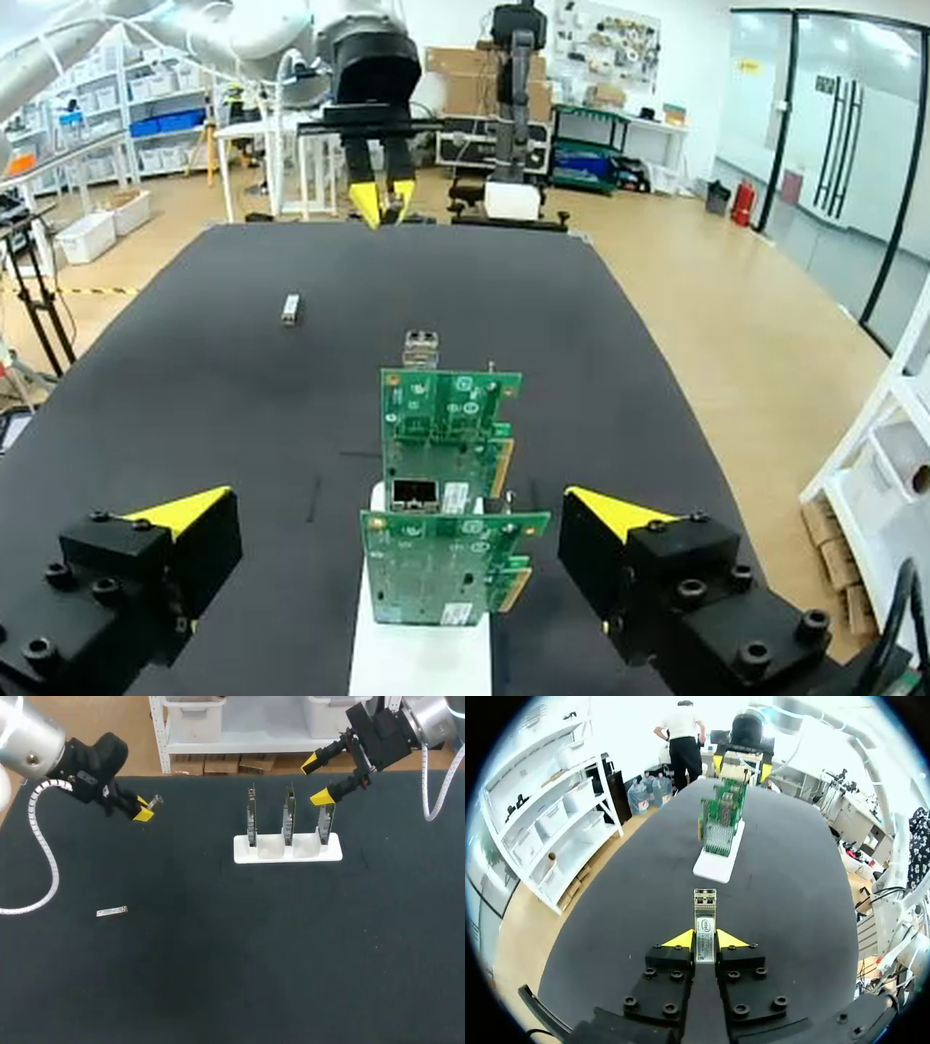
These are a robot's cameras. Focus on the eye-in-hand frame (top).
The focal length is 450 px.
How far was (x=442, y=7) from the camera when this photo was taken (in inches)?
128.44

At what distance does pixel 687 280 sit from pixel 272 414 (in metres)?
2.629

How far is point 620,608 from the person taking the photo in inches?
2.98

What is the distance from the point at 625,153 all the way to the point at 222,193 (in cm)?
388.9

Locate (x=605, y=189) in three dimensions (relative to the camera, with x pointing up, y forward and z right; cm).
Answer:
(138.0, 363.7, 125.6)

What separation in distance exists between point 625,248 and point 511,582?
9.302ft

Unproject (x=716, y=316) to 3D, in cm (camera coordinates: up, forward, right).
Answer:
(16.1, 214.0, 136.7)

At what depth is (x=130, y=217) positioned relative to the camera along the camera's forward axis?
101.26 inches

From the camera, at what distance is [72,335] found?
1.580 m

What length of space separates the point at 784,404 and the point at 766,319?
0.817m

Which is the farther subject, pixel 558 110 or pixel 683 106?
pixel 683 106

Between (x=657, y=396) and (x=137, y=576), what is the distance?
1.499 feet

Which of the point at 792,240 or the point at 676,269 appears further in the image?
the point at 792,240

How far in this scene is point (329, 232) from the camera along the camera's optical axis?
687mm

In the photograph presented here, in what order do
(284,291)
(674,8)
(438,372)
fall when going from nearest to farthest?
(438,372) → (284,291) → (674,8)

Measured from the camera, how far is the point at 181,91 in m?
2.921

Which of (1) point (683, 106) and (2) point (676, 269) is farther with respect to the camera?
(1) point (683, 106)

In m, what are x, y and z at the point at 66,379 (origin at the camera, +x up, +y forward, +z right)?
(-0.039, 0.348, -0.436)

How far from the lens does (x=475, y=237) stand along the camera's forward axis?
706mm

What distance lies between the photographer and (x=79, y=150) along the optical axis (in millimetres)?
2061

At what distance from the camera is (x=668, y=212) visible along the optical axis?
3554mm

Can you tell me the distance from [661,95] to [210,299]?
482.3cm

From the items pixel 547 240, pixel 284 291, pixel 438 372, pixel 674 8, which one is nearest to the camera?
pixel 438 372
